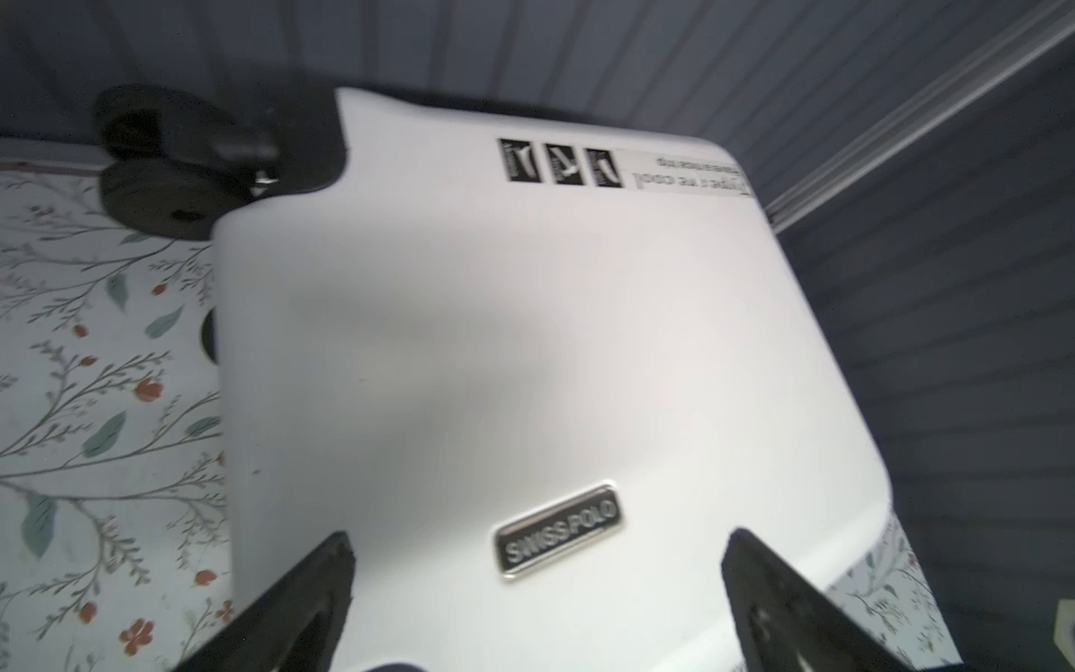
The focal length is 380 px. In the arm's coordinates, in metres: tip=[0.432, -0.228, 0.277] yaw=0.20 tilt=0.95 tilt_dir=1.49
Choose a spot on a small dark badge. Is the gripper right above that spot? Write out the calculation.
Small dark badge: pixel (532, 540)
Going straight down, the gripper lands at: (484, 544)
Error right in the picture ≈ 0.017 m
Error up in the picture ≈ 0.001 m
Picture right, in the arm's axes = (cos(yaw), sin(yaw)) = (cos(0.20), sin(0.20)) = (0.980, 0.199)
Picture up, in the arm's axes = (-sin(yaw), cos(yaw)) = (-0.199, 0.980)
Move = error right × picture right + error up × picture up = 0.017 × (0.980, 0.199) + 0.001 × (-0.199, 0.980) = (0.016, 0.004) m
Goal = tip + move = (0.432, -0.228) + (0.016, 0.004) = (0.448, -0.224) m
Length of the move = √(0.016² + 0.004²) = 0.016 m
Lined up (within 0.02 m)? 0.016 < 0.02, so yes
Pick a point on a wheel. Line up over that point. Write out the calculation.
Wheel: pixel (162, 197)
Going straight down, the gripper lands at: (484, 544)
Error right in the picture ≈ -0.145 m
Error up in the picture ≈ 0.128 m
Picture right, in the arm's axes = (cos(yaw), sin(yaw)) = (cos(0.20), sin(0.20)) = (0.980, 0.199)
Picture up, in the arm's axes = (-sin(yaw), cos(yaw)) = (-0.199, 0.980)
Move = error right × picture right + error up × picture up = -0.145 × (0.980, 0.199) + 0.128 × (-0.199, 0.980) = (-0.168, 0.097) m
Goal = tip + move = (0.432, -0.228) + (-0.168, 0.097) = (0.264, -0.131) m
Length of the move = √((-0.168)² + 0.097²) = 0.194 m
Lined up to begin with (within 0.02 m)? 0.194 ≥ 0.02, so no
